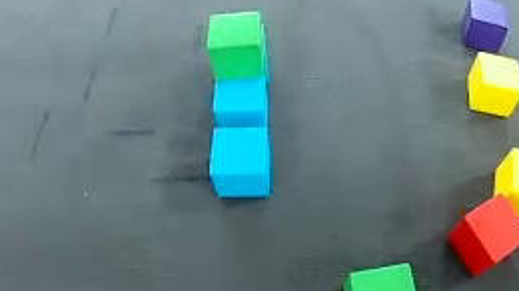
Which horizontal direction should the purple cube at (484, 16) be moved so that it is in the centre of the image, not off to one side? left
To end up at the resting blue cube at (238, 148), should the red cube at (492, 228) be nudged left or right? left
Moving the resting blue cube at (238, 148) toward the purple cube at (484, 16): up or down, as seen in the picture? up
For reaching the resting blue cube at (238, 148), does the red cube at (492, 228) go up or down in the picture? up
Is the resting blue cube at (238, 148) slimmer than 0.6 inches? (Y/N) N
